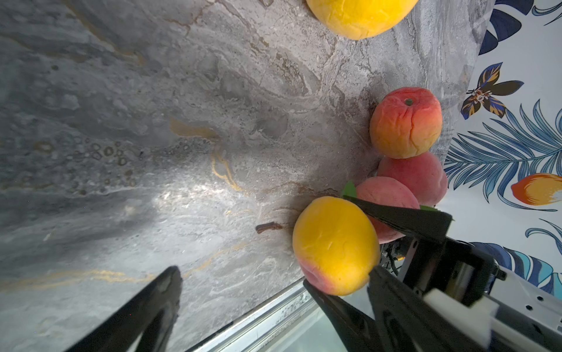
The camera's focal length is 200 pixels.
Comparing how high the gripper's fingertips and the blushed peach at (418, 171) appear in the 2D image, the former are lower.
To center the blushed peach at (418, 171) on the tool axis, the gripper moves 16.6 centimetres right and 2.0 centimetres down.
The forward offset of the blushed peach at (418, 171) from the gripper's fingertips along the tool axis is 13.9 centimetres.
